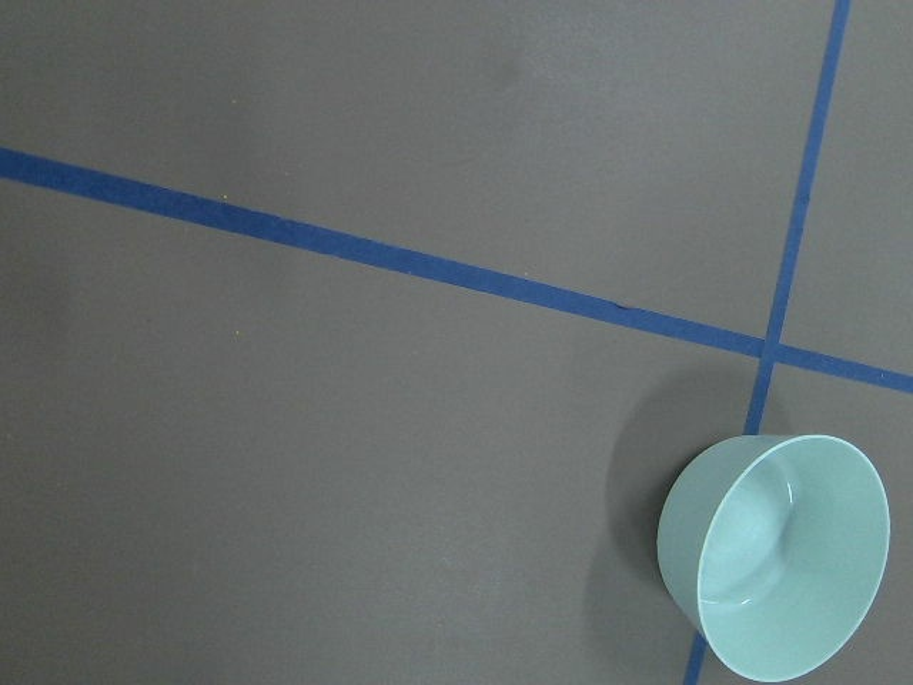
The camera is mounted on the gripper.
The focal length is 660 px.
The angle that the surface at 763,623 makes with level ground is 70 deg.
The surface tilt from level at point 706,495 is 78 deg.
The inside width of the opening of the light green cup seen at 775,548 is 11 cm.
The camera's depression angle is 69 deg.
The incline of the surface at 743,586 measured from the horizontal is 12 deg.
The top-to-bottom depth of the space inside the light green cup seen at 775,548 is 4 cm.
